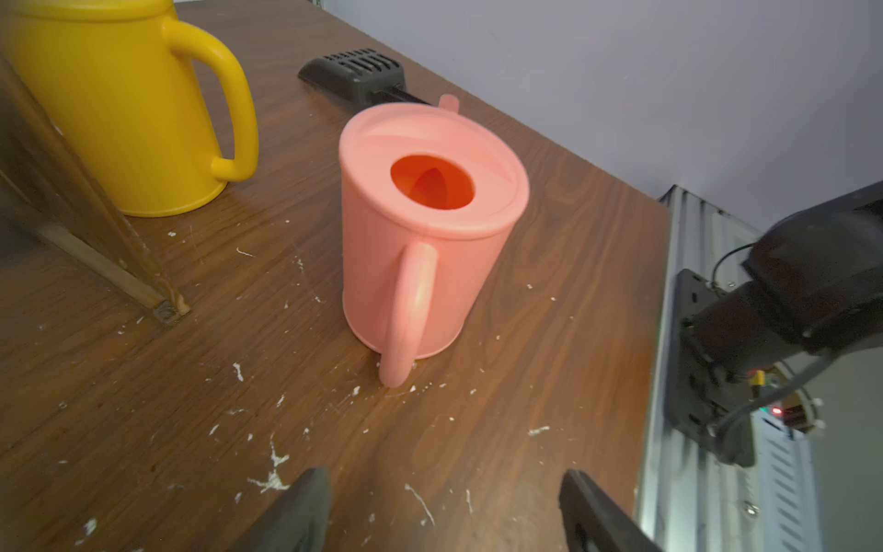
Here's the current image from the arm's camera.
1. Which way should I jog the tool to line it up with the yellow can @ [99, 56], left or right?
left
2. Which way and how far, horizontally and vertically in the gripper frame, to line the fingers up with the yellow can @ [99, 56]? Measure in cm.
left 17.6 cm; up 12.1 cm
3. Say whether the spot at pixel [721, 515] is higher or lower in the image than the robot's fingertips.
lower
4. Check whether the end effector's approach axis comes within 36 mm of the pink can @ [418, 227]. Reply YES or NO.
NO
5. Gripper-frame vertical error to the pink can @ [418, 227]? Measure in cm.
up 5.4 cm
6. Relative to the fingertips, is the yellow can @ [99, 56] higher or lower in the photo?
higher
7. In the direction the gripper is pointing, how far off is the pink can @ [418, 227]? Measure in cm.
about 6.8 cm
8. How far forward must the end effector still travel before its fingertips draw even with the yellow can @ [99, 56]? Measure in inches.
about 5.3 in
